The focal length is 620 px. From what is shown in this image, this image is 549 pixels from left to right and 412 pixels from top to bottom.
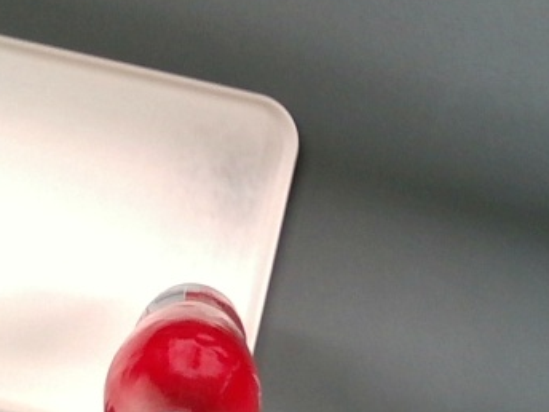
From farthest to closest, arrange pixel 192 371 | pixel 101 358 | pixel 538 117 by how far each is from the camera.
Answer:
pixel 538 117, pixel 101 358, pixel 192 371

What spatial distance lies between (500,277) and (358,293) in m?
0.111

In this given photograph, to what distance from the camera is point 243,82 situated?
0.468m

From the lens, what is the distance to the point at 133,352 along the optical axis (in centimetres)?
17.0

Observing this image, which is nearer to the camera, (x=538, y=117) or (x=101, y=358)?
(x=101, y=358)

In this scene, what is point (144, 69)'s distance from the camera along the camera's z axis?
1.496 feet

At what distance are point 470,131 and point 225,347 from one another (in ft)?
1.216

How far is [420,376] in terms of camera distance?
1.556ft

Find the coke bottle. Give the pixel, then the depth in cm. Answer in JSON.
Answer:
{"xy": [179, 387], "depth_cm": 15.3}

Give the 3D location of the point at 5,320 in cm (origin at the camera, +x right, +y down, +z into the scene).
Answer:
(-19.8, 8.3, 42.8)

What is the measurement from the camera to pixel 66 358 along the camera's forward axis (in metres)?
0.433

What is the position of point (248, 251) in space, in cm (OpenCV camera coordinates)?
(-2.0, 3.4, 45.8)

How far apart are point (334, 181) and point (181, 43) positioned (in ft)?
0.502

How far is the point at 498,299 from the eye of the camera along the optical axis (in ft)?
1.598

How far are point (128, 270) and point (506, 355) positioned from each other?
296 mm

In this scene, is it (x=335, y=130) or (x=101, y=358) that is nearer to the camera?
(x=101, y=358)

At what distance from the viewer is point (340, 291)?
1.538 ft

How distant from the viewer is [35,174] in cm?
43.9
